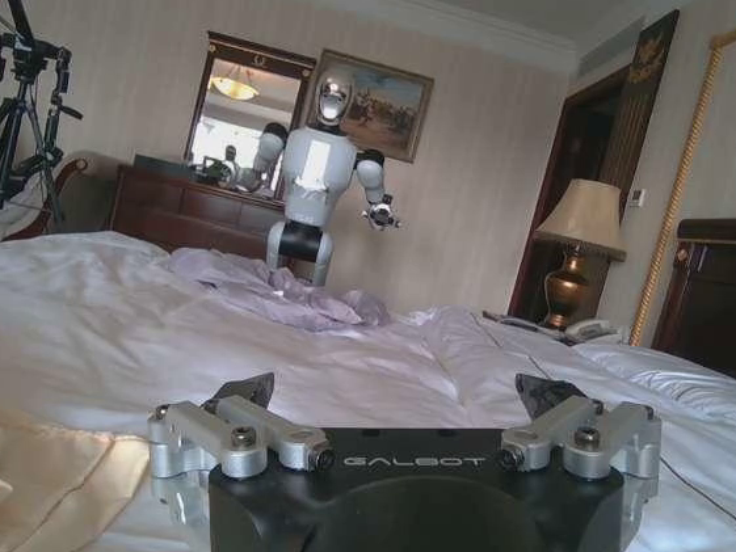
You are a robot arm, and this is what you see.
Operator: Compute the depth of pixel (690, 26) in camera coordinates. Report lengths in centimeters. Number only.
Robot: 233.8
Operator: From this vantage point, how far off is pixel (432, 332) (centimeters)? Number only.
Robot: 140.6
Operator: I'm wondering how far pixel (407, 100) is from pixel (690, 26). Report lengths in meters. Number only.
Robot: 1.743
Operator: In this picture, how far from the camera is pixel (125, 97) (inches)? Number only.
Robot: 136.0
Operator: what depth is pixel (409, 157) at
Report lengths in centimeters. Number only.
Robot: 361.9
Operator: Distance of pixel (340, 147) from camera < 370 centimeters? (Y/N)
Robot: Y
